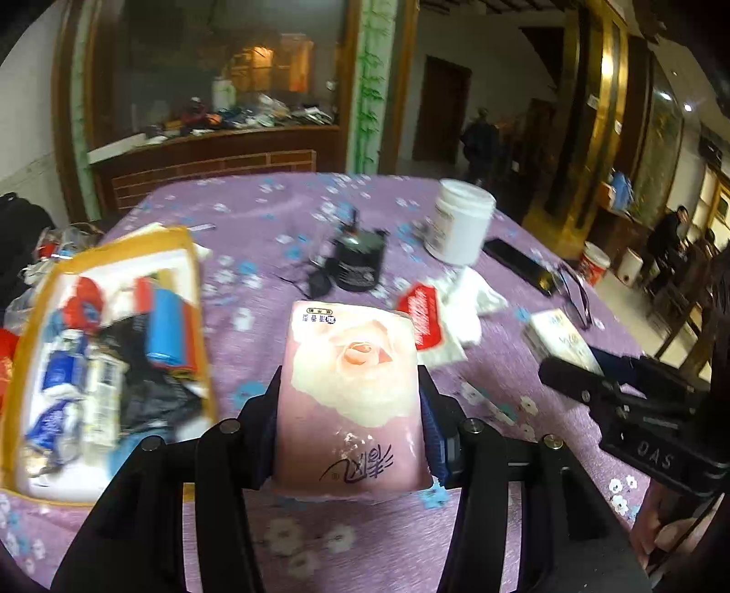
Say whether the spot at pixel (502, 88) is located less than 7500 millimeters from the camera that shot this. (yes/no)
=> Yes.
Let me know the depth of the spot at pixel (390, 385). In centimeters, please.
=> 9.4 centimeters.
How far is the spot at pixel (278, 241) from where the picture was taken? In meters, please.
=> 0.394 meters.
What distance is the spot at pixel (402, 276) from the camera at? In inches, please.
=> 13.9 inches.
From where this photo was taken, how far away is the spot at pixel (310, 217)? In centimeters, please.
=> 46.4 centimeters.
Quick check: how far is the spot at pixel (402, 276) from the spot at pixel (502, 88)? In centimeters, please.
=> 558.6 centimeters.
